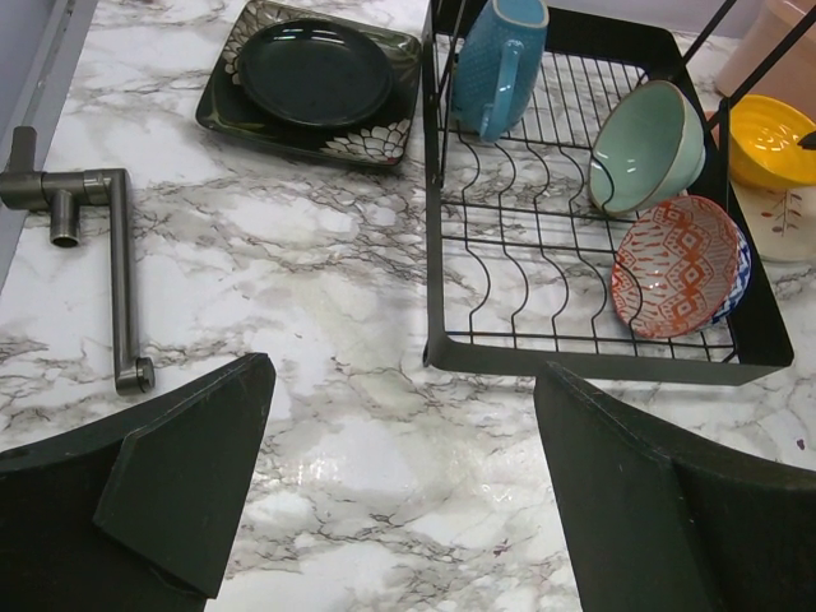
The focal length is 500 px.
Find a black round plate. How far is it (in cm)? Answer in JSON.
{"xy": [315, 73], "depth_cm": 49.4}
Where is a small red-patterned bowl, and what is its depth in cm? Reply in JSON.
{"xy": [678, 255], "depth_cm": 44.1}
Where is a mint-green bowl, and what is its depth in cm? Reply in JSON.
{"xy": [650, 149], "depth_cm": 46.5}
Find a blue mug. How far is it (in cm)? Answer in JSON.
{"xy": [500, 56], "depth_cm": 42.2}
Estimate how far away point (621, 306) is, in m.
0.44
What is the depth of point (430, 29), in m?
0.51
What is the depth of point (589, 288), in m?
0.46
